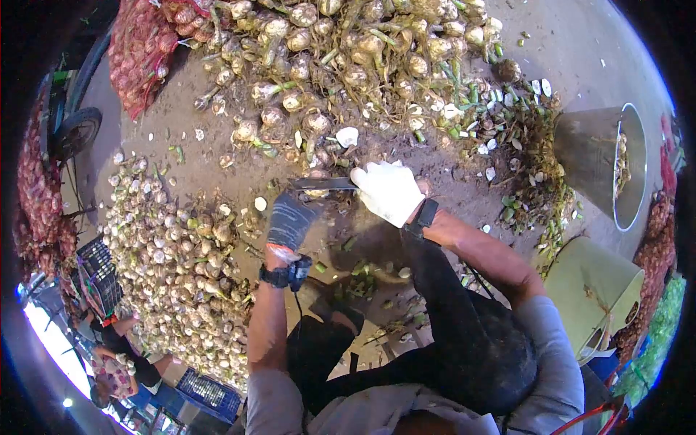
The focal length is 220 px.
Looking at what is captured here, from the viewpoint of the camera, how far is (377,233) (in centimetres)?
58.8

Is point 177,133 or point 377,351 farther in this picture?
point 377,351

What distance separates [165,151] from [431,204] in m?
0.811

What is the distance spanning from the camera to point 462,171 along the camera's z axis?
51.1 centimetres

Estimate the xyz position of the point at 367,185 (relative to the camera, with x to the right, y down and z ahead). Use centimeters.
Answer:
(2.2, -5.7, 33.5)

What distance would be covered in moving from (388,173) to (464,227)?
0.154 meters

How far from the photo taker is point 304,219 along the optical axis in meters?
0.362

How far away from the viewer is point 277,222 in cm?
35.2

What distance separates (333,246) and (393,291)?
0.235m

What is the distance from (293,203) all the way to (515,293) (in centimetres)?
39.8

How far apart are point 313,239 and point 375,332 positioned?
424 mm

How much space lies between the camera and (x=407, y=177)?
0.352m

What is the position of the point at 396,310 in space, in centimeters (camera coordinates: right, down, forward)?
(14.4, 28.3, 67.8)

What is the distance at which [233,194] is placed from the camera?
578 mm

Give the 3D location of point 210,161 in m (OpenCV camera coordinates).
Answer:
(-0.418, -0.182, 0.543)

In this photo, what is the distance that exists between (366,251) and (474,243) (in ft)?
1.085

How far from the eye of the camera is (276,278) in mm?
350

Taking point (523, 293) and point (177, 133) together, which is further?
point (177, 133)

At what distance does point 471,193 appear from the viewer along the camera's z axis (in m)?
0.528

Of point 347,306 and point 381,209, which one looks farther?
point 347,306

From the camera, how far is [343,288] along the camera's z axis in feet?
2.150

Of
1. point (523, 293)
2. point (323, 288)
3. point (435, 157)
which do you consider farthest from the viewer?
point (323, 288)

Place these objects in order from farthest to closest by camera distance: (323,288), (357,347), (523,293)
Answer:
(357,347)
(323,288)
(523,293)
